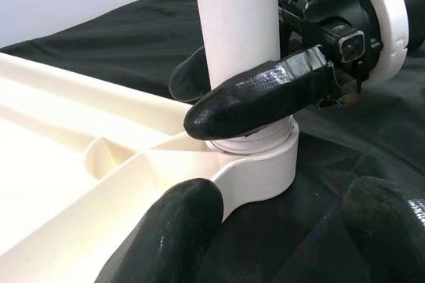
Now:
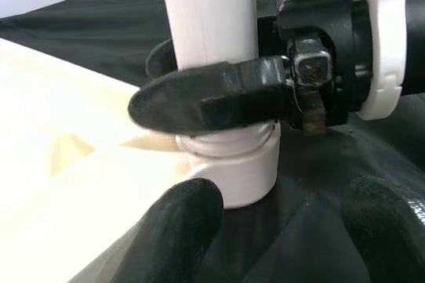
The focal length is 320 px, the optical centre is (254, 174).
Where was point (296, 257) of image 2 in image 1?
[311, 246]
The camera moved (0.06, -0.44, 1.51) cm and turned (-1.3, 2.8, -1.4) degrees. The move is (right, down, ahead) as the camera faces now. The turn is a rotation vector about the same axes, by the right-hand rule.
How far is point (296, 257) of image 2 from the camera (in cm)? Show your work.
Same point in image 1: (311, 246)
Lens distortion: small
With the camera's turn undone = (311, 246) rotated by (1.3, -2.8, 1.4) degrees = (293, 239)
Disparity in y = 239 - 257 = -18 px
Pixels from centre = 239 - 174 = 65 px
Depth = (focal length · move down - pixels from centre · move ahead) / disparity = (320 · (-0.44) - 65 · 1.51) / (-18) = (-140.8 - 98.15) / (-18) = -238.95 / (-18) = 13.3 cm
